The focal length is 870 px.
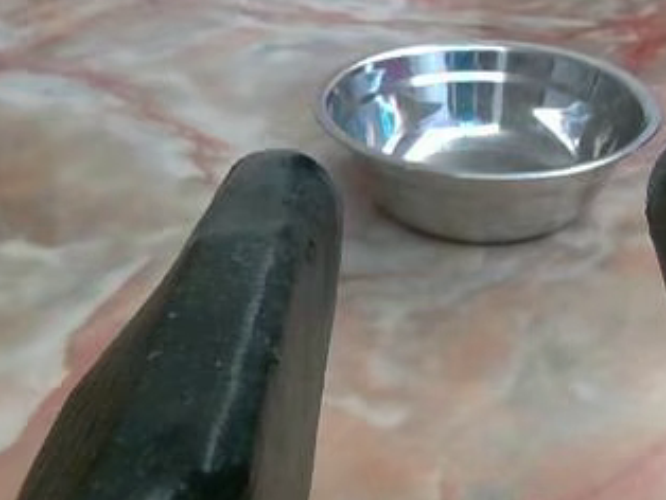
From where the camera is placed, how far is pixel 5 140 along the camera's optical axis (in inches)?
18.27

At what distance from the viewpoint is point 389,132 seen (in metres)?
0.382

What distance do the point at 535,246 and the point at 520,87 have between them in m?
0.093

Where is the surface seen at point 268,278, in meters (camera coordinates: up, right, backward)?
(-0.002, -0.005, -0.074)

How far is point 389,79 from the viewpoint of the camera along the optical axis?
391 millimetres

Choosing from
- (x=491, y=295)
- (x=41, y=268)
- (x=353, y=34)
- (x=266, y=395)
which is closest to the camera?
(x=266, y=395)

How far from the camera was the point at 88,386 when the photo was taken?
68mm

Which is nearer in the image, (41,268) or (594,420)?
(594,420)

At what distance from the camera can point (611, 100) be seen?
371 mm

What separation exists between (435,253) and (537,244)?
0.138ft

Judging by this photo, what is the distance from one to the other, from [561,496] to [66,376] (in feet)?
0.540

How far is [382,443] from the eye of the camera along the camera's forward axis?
10.33 inches

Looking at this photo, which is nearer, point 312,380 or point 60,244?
point 312,380

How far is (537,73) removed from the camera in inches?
15.57

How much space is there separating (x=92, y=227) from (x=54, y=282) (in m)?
0.041

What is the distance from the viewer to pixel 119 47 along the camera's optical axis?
1.904ft

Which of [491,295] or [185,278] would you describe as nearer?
[185,278]

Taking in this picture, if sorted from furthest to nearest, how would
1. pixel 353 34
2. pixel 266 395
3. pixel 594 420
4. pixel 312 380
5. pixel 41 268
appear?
pixel 353 34 > pixel 41 268 > pixel 594 420 > pixel 312 380 > pixel 266 395

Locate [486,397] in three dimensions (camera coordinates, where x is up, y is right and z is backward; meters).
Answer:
(-0.046, 0.049, -0.274)

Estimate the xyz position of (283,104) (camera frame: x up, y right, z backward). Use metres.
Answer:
(0.082, -0.027, -0.482)

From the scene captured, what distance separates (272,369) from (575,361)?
23.7 cm

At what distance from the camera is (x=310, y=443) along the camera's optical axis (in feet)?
0.292

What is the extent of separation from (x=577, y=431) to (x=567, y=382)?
21 mm
